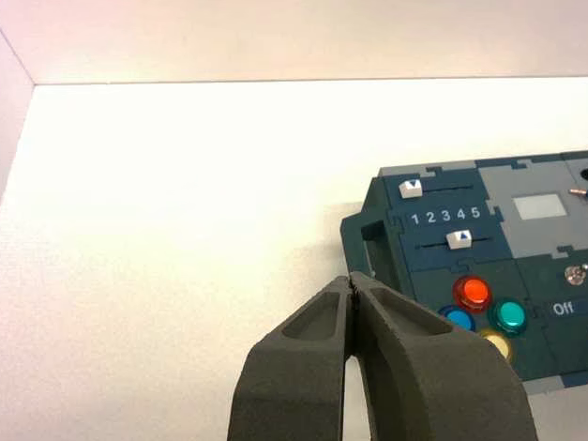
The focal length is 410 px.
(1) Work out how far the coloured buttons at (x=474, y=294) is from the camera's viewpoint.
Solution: about 328 mm
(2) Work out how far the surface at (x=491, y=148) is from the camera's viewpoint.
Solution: about 517 mm
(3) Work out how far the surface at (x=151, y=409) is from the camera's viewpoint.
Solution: about 374 mm
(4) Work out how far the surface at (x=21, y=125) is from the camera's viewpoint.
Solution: about 515 mm
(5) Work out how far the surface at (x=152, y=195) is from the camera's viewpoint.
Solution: about 477 mm
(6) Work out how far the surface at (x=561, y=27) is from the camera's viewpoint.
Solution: about 512 mm
